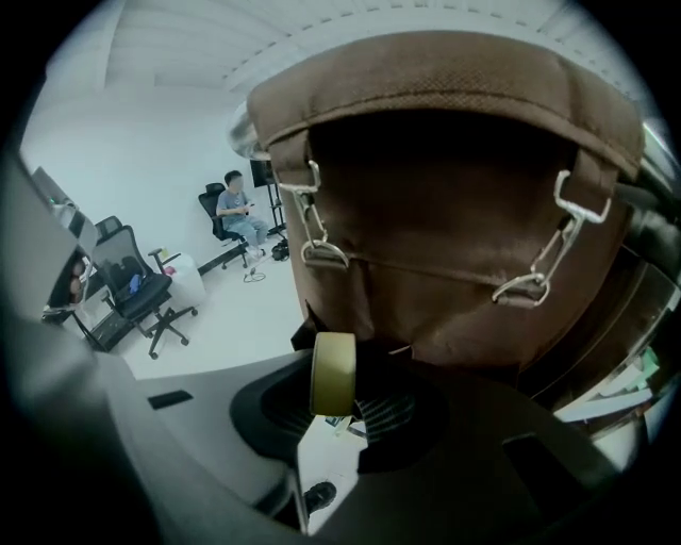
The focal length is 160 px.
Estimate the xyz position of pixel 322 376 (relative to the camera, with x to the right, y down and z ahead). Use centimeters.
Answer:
(-0.9, 5.5, 7.2)

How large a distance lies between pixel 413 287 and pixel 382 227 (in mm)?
42

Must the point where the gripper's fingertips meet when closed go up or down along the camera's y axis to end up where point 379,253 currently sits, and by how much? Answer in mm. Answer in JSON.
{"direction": "up", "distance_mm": 61}

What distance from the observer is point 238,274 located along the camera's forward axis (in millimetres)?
2063

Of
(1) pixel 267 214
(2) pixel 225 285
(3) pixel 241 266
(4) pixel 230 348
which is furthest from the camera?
(1) pixel 267 214

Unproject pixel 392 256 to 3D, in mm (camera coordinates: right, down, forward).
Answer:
(28, -7, 85)

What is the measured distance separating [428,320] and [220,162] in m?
3.199

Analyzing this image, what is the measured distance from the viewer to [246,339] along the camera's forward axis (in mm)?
1211

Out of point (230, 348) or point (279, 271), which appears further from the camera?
point (279, 271)

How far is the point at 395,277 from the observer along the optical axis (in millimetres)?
93

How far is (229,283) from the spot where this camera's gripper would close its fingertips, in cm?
231.7

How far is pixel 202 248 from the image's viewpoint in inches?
80.10

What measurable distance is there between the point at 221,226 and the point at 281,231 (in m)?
1.407

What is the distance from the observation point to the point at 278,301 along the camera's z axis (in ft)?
5.274

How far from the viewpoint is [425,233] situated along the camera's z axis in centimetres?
7.0

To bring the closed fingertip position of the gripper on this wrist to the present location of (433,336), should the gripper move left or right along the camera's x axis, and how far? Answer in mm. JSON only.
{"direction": "right", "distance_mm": 77}

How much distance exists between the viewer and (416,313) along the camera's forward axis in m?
0.102

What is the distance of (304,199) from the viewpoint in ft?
0.251

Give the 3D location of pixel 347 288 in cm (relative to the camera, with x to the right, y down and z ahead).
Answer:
(0.5, 1.6, 11.9)

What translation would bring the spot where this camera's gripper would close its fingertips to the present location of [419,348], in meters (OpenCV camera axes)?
(0.074, 0.016, 0.014)

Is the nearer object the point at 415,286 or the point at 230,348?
the point at 415,286

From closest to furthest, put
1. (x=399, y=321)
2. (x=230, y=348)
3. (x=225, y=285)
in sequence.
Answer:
(x=399, y=321)
(x=230, y=348)
(x=225, y=285)

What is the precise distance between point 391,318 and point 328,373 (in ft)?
0.214

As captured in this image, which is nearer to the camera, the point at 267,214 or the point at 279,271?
the point at 279,271

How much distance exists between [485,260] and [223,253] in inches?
121.67

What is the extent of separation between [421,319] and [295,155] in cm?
12.0

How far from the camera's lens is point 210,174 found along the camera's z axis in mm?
1839
